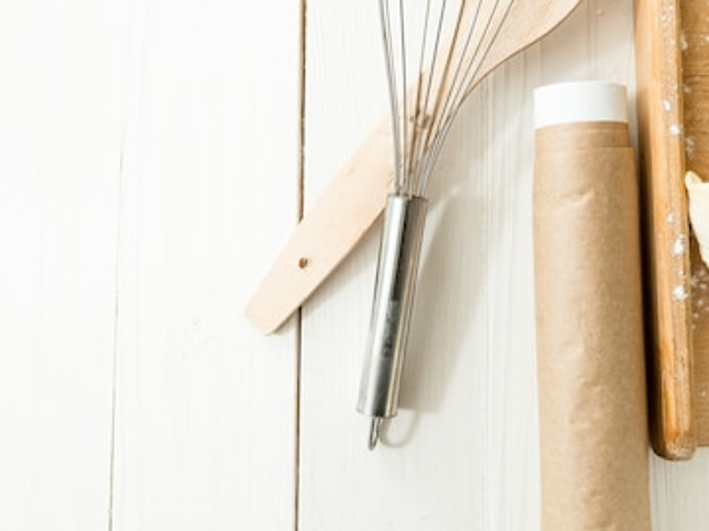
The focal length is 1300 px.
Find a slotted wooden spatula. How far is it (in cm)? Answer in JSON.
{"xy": [540, 6], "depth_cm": 55.4}
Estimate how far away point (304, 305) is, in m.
0.570
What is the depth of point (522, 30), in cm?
55.4
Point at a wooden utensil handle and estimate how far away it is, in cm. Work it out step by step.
Position in the image: (327, 231)
Opposite edges: (258, 329), (390, 134)
Apparent span = √((390 − 258)² + (329 − 134)²) = 235 px
Real span ≈ 10.2 cm
Depth = focal length × real span ÷ apparent span = 1300 × 10.2 ÷ 235 = 56.4 cm
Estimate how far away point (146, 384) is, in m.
0.568
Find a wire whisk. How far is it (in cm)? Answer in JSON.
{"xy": [442, 10], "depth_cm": 56.8}
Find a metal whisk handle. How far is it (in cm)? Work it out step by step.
Position in the image: (390, 309)
Opposite edges: (371, 447), (408, 195)
Apparent span = √((408 − 371)² + (447 − 195)²) = 255 px
Real span ≈ 10.5 cm
Depth = focal length × real span ÷ apparent span = 1300 × 10.5 ÷ 255 = 53.5 cm
